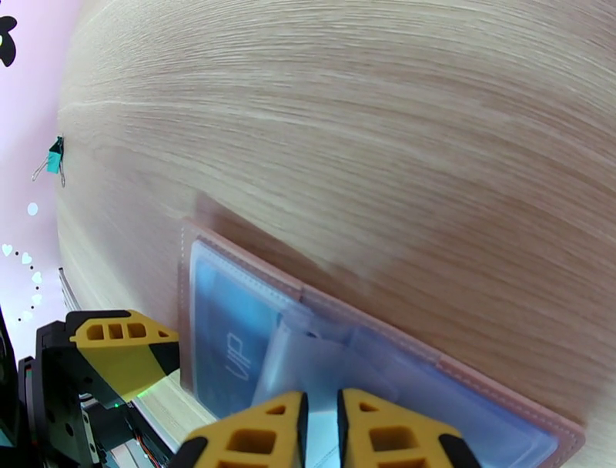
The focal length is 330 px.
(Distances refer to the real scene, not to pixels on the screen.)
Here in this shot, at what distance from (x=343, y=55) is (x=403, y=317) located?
0.072m

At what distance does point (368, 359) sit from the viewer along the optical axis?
0.283ft

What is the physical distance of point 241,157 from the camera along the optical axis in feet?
0.343

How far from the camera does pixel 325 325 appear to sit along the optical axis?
0.296ft

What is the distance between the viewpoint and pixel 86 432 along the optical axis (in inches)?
4.36

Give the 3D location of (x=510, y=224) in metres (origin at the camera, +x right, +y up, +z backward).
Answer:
(0.043, 0.004, -0.063)

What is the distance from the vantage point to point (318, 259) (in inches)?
3.74

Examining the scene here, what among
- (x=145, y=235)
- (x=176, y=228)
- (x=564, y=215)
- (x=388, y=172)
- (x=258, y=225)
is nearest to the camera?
(x=564, y=215)

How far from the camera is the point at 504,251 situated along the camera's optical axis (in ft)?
0.212

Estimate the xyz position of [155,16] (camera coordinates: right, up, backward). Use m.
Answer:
(-0.089, 0.123, -0.124)

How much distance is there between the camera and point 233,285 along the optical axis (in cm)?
10.4

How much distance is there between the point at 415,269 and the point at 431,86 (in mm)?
45

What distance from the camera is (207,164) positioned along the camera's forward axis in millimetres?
116

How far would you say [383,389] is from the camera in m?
0.085

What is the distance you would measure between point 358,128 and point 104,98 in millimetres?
205

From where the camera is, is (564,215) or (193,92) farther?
(193,92)

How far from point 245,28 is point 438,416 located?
13.9 cm

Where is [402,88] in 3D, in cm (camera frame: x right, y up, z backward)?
(2.0, 3.7, -7.0)

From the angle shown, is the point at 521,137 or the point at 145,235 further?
the point at 145,235

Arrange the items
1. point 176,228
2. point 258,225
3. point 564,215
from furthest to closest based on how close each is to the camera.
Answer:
point 176,228
point 258,225
point 564,215

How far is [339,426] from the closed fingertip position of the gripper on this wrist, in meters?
0.009

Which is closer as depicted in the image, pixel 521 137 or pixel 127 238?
pixel 521 137

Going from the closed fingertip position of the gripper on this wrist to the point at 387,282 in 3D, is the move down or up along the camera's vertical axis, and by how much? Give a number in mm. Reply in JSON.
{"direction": "up", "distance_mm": 38}

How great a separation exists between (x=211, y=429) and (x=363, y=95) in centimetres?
9.1

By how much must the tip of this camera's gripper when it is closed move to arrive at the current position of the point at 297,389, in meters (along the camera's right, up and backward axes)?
(-0.009, 0.001, -0.007)

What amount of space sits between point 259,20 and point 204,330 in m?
0.117

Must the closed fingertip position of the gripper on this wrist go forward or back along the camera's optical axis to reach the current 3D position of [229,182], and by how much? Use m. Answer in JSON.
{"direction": "forward", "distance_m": 0.020}
